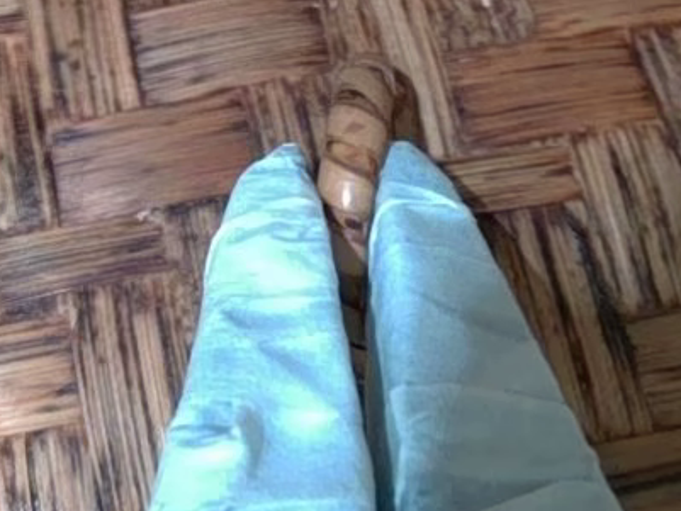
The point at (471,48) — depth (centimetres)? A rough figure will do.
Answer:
about 15 centimetres
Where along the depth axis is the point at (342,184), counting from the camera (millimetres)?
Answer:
about 134 millimetres
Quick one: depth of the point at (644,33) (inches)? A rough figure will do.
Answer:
about 6 inches
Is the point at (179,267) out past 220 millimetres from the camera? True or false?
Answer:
false
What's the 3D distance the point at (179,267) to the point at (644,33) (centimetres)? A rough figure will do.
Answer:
about 7 centimetres
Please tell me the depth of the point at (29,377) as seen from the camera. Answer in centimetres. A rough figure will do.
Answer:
about 14 centimetres
